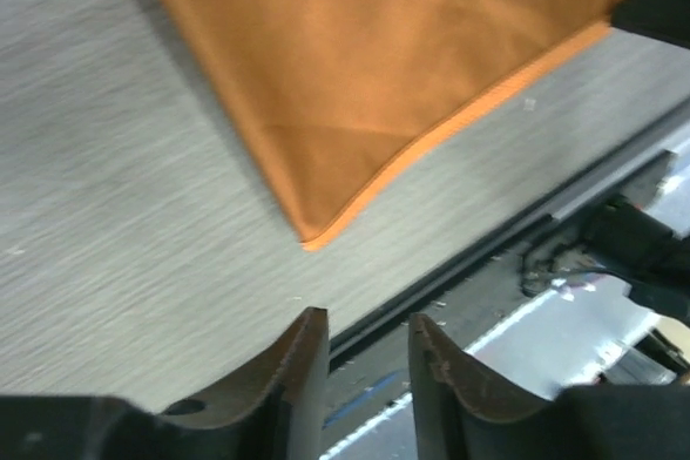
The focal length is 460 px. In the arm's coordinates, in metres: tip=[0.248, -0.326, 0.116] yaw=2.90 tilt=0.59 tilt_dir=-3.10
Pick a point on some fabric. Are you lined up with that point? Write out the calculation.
Fabric: at (343, 75)
Where the gripper would land: (247, 175)
Gap right in the image ≈ 0.052 m
Gap up in the image ≈ 0.037 m
Image right, in the arm's axes = (cos(yaw), sin(yaw)) = (cos(2.90), sin(2.90)) = (-0.971, 0.239)
Image up, in the arm's axes = (-sin(yaw), cos(yaw)) = (-0.239, -0.971)
Move = gap right × image right + gap up × image up = 0.052 × (-0.971, 0.239) + 0.037 × (-0.239, -0.971) = (-0.059, -0.023) m
Target = tip + move = (0.248, -0.326) + (-0.059, -0.023) = (0.189, -0.349) m
Length of the move = √((-0.059)² + (-0.023)²) = 0.063 m
Lined up (within 0.02 m)? 0.063 ≥ 0.02, so no
